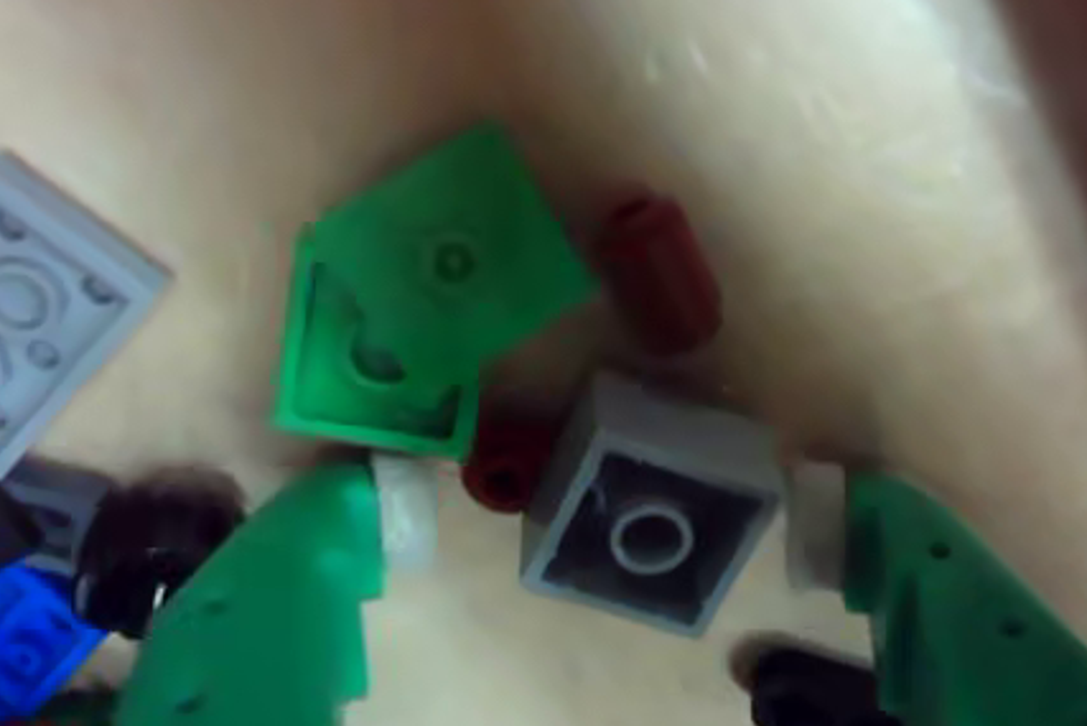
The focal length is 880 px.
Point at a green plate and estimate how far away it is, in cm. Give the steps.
Pixel: (431, 304)
Endpoints: (366, 315), (547, 206)
Apparent size = sqrt((547 - 366)^2 + (315 - 206)^2) = 211 px
Real size: about 2.6 cm
Distance = focal length * real size / apparent size = 880 * 2.6 / 211 = 10.8 cm
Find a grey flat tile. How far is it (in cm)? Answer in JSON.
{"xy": [14, 304], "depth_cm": 11.1}
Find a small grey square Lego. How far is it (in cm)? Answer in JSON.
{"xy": [652, 533], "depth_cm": 11.3}
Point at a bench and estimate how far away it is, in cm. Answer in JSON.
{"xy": [897, 108], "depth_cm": 10.6}
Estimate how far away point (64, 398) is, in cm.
11.6
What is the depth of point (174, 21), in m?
0.102
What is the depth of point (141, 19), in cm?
10.2
